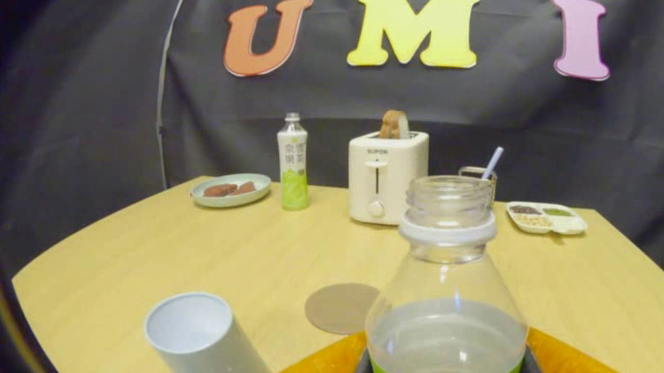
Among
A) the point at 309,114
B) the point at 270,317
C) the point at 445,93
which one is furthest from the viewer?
the point at 309,114

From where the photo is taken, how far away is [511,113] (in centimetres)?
65.0

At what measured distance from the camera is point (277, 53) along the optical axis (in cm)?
85.5

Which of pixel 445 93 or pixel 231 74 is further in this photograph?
pixel 231 74

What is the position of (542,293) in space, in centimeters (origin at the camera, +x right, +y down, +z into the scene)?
(23.4, 14.5, 28.3)

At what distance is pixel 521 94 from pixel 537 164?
0.207m

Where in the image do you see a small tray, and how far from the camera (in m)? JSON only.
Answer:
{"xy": [548, 218], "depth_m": 0.481}

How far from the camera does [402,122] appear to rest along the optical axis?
0.558 metres

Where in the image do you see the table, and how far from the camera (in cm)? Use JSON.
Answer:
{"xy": [624, 298], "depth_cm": 22.6}

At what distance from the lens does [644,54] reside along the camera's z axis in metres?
0.450

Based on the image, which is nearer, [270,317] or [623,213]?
[270,317]

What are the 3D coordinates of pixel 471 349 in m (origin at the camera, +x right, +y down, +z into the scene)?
(0.036, 0.054, 0.072)

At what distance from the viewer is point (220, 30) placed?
926 millimetres

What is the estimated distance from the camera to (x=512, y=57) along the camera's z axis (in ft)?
2.049

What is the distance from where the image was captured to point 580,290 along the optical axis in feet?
0.882

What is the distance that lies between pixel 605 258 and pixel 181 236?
714 millimetres

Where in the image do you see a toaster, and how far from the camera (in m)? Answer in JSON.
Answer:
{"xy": [388, 175], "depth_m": 0.496}

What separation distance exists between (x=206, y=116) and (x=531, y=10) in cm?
103.4

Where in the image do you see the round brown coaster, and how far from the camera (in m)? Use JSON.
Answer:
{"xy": [343, 307], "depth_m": 0.310}

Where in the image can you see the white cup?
(201, 341)

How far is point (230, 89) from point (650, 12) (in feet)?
4.314

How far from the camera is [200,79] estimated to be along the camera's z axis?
97.4 cm

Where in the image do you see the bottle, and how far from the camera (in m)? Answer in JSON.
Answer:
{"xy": [446, 337], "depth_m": 0.076}
